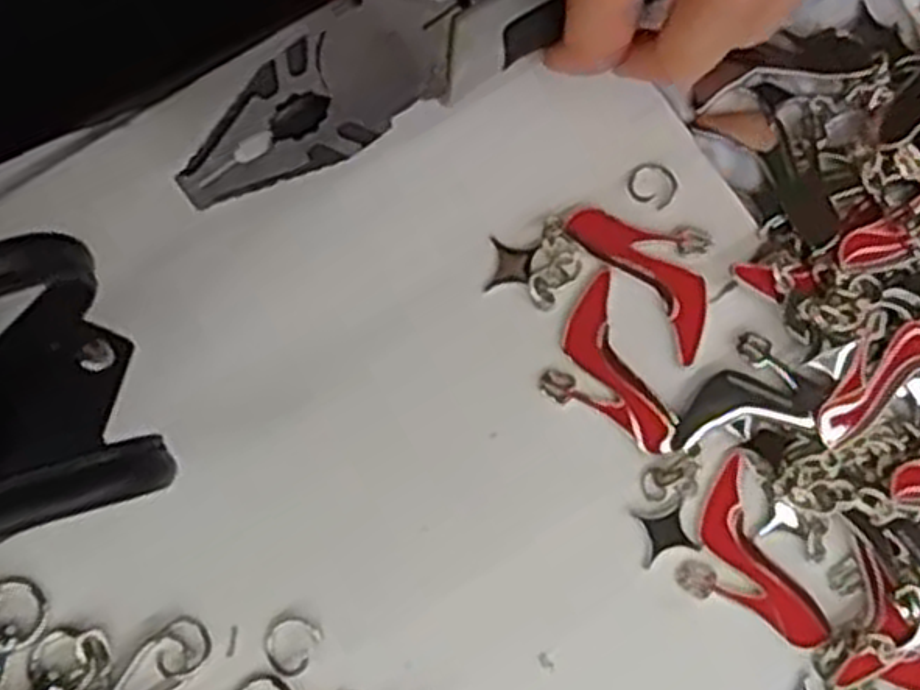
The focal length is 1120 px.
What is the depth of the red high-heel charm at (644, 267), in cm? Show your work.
Endpoints: (569, 213), (696, 355)
Actual size ~ 4.8 cm
Size in pixels = sqrt((696 - 569)**2 + (355 - 213)**2) = 191 px
Distance from the camera = focal length * actual size / size in pixels = 1120 * 4.8 / 191 = 28.1 cm
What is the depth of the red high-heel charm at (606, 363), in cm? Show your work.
Endpoints: (589, 283), (661, 453)
Actual size ~ 4.5 cm
Size in pixels = sqrt((661 - 589)**2 + (453 - 283)**2) = 185 px
Distance from the camera = focal length * actual size / size in pixels = 1120 * 4.5 / 185 = 27.2 cm
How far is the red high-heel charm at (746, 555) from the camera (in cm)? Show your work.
Endpoints: (725, 457), (819, 645)
Actual size ~ 5.0 cm
Size in pixels = sqrt((819 - 725)**2 + (645 - 457)**2) = 210 px
Distance from the camera = focal length * actual size / size in pixels = 1120 * 5.0 / 210 = 26.7 cm
